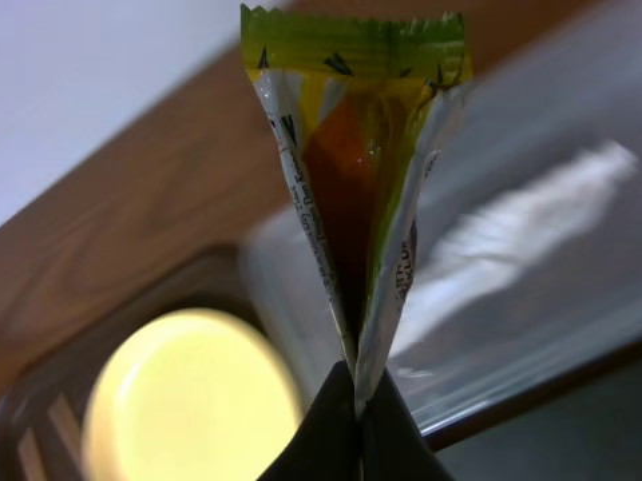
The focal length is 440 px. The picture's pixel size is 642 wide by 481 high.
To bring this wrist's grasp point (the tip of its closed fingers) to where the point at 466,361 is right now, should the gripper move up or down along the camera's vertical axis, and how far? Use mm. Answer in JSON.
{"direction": "down", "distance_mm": 46}

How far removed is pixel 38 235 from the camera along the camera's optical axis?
0.446 m

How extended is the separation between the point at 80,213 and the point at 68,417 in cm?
18.5

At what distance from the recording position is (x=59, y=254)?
43.2 centimetres

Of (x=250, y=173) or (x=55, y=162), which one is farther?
(x=55, y=162)

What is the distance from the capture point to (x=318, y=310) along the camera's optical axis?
1.067ft

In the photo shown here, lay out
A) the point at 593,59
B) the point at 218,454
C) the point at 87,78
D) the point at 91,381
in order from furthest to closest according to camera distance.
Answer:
1. the point at 91,381
2. the point at 87,78
3. the point at 218,454
4. the point at 593,59

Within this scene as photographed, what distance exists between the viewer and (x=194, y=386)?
35.0 centimetres

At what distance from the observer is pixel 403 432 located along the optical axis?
6.7cm

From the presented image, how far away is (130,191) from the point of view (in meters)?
0.413

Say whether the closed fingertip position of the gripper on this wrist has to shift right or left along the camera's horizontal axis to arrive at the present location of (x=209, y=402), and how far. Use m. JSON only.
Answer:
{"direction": "left", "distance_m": 0.093}

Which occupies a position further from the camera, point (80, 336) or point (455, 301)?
point (80, 336)

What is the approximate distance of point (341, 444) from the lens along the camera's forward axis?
65mm

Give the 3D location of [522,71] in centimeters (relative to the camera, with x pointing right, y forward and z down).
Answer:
(14.1, 29.1, -11.8)

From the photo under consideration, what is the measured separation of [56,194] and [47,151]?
0.052 metres

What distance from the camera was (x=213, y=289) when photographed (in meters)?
0.361

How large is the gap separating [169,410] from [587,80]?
0.392 meters

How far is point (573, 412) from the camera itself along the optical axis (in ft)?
0.839

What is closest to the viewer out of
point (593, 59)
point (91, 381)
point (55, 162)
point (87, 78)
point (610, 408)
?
point (610, 408)

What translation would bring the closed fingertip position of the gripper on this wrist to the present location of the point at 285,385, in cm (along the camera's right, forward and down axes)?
(-3.2, 21.8, 6.9)

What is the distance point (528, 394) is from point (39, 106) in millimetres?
426

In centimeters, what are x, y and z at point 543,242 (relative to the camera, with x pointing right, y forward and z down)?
(14.5, 27.1, 0.1)

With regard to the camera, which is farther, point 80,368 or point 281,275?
point 80,368

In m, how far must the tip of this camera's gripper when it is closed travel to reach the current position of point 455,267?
0.208

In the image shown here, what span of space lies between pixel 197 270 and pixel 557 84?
0.304 metres

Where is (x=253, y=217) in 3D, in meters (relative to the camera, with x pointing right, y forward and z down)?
(-0.054, 0.362, -0.019)

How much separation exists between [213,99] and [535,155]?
0.274m
